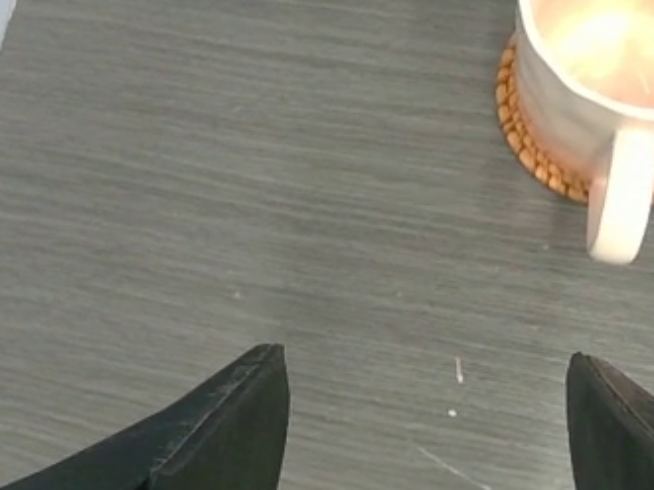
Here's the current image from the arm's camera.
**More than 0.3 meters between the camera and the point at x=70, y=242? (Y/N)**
Y

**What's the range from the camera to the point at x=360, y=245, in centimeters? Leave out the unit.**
33.4

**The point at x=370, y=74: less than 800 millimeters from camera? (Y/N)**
Y

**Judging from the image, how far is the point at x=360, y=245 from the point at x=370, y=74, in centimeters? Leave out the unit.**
8.0

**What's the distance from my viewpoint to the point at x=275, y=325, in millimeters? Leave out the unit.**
334

